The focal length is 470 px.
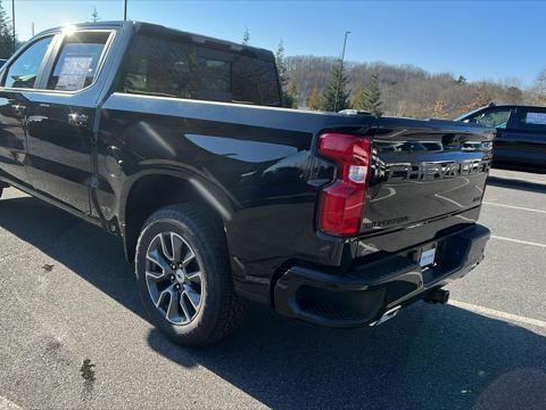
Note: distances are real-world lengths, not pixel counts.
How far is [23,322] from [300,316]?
1867 millimetres

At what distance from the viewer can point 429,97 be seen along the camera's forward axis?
65142 mm

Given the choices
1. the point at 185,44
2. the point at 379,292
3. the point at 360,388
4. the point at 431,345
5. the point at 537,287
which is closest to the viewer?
the point at 379,292

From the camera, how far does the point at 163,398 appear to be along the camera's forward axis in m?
2.34

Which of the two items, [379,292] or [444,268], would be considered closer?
[379,292]

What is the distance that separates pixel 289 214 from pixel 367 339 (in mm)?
1382

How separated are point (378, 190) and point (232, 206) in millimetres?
747

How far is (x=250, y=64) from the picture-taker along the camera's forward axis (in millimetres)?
4284

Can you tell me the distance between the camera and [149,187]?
305cm

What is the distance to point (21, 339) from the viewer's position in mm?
2702

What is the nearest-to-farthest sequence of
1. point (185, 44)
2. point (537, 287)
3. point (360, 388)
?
point (360, 388) → point (185, 44) → point (537, 287)

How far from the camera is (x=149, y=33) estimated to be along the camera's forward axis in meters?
3.45

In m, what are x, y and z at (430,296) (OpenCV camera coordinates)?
(0.96, 0.56, 2.89)

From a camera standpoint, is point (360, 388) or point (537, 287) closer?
point (360, 388)

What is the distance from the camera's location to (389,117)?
7.26 feet

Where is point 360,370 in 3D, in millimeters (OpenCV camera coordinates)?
(511, 976, 2771)

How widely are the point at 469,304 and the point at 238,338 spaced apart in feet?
6.60

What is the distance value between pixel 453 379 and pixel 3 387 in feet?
8.04

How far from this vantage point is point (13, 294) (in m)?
3.26

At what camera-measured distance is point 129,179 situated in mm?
3008

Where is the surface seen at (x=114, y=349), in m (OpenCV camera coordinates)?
(-0.94, 0.85, 2.72)

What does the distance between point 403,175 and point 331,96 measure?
57697 millimetres
